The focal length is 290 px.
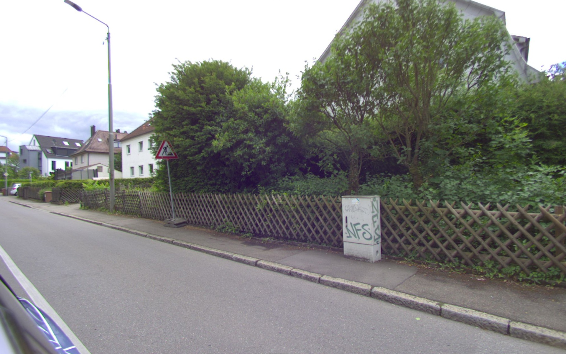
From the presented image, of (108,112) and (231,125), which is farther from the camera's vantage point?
(108,112)

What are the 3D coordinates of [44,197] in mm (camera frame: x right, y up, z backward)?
(-18764, -1677, -23591)

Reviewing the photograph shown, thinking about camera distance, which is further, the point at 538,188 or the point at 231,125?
the point at 231,125

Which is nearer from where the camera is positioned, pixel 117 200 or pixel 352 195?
pixel 352 195

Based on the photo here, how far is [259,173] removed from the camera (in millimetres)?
8637

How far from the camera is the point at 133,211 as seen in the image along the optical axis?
40.6 ft

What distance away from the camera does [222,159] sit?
8.89 metres

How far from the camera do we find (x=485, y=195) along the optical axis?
5.11 meters

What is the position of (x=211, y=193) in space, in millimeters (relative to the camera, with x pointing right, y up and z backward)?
(-2094, -536, -9199)

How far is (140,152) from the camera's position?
116ft

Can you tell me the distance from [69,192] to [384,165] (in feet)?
73.7

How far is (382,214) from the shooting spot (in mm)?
5199

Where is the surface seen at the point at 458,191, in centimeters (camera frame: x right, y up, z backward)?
(317, -26, -519)

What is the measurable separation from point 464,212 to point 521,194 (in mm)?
875

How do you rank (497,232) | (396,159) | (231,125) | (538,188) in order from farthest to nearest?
1. (396,159)
2. (231,125)
3. (497,232)
4. (538,188)

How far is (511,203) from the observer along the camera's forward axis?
13.3 feet

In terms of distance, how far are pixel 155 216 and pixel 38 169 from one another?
8243 centimetres

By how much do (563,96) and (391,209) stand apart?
537cm

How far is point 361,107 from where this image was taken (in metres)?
6.60

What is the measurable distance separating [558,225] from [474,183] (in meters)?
1.33

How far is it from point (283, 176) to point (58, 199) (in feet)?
69.2

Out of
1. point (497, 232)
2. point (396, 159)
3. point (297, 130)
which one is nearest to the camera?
point (497, 232)

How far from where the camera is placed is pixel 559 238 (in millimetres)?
3692
